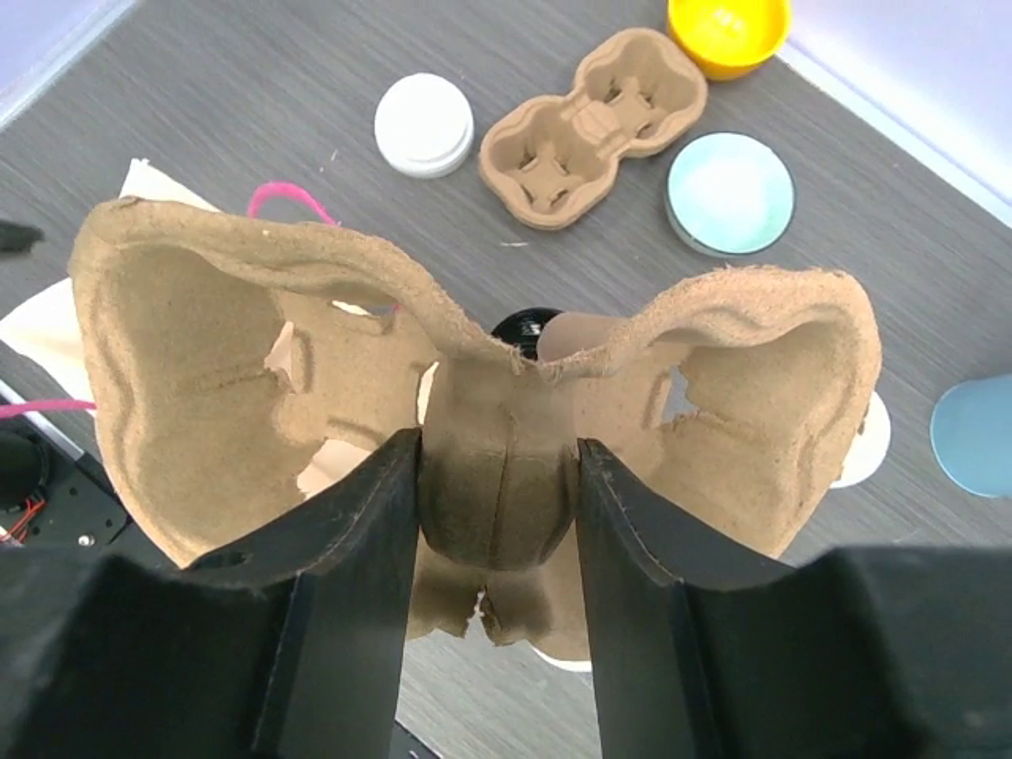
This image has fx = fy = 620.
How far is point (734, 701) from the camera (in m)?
0.051
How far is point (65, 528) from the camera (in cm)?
49.5
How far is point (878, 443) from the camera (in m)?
0.448
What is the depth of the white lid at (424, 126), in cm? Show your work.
Actual size ≈ 9.2 cm
Opposite edges: (424, 73), (424, 177)
Apparent size = 177 − 73 = 104 px
Depth = focal length × actual size ÷ apparent size = 620 × 9.2 ÷ 104 = 54.8 cm
